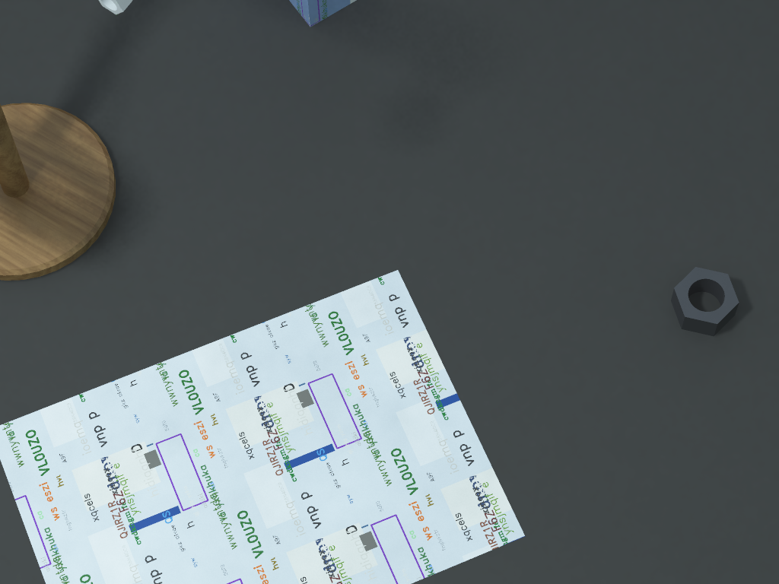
- Tell me how far into the scene the nut at (710, 286) sits, measured from the camera. [cm] Return JSON.
- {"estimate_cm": 139}
- Work out how far the point at (30, 499) is from the camera's viewpoint. [cm] Return JSON.
- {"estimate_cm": 135}
- Estimate, in the real 3D scene, the distance from the nut at (710, 286) to the point at (30, 499). [cm] Return JSON.
- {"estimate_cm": 48}
- What depth would a depth sensor at the camera report for the point at (508, 522) in cm? Return JSON.
- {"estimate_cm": 133}
